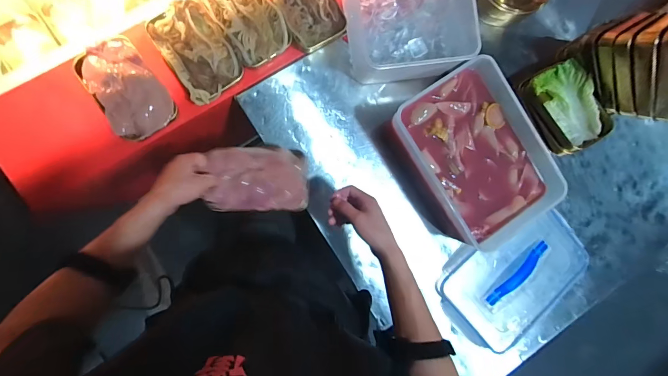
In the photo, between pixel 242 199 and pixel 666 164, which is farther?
pixel 666 164

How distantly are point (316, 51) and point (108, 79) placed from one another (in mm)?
383

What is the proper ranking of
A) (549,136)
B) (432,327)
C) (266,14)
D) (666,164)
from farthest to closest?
(666,164) > (549,136) > (266,14) > (432,327)

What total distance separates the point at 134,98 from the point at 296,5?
339 mm

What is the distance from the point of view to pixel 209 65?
621 millimetres

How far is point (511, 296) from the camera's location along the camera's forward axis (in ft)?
2.491

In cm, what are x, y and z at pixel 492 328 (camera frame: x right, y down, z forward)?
(34.2, 30.4, 74.9)

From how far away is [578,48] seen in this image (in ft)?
2.364

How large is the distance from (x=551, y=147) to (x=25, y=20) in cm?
117.6

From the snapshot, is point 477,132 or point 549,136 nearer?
point 477,132

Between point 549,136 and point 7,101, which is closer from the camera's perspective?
point 7,101

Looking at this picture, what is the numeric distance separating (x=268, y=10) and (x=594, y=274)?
922 millimetres

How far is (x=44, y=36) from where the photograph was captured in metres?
0.716

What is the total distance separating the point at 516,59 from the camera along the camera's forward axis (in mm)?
805

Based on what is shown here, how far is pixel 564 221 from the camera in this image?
0.780m

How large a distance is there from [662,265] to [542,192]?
1.858m

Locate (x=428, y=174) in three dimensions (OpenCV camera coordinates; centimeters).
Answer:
(16.8, -2.4, 61.5)

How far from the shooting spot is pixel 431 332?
50.8cm

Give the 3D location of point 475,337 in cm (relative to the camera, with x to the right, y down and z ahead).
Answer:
(30.3, 31.9, 74.1)

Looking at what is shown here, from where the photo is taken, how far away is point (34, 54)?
710mm

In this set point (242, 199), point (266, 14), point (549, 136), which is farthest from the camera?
point (549, 136)

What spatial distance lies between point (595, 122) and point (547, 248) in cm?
28.1

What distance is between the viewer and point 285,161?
1.958 feet
